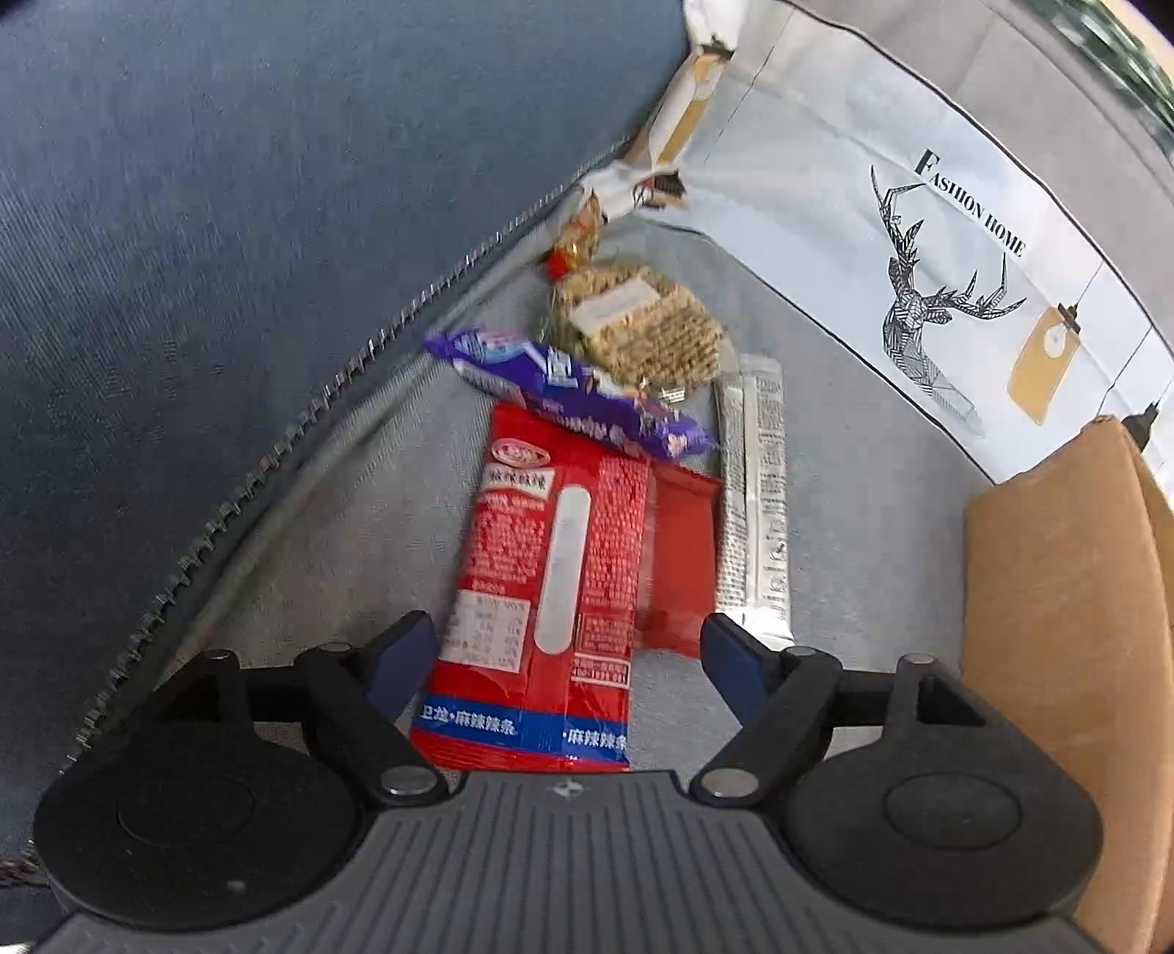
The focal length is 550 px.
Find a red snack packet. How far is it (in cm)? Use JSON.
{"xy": [551, 588], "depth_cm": 16.6}
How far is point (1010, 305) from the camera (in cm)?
35.8
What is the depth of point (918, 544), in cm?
26.3
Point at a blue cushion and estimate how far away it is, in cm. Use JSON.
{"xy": [221, 257], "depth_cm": 8.0}
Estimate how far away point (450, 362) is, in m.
0.21
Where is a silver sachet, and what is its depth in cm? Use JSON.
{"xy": [756, 500], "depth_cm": 22.4}
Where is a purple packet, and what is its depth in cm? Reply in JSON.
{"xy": [573, 393], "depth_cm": 19.3}
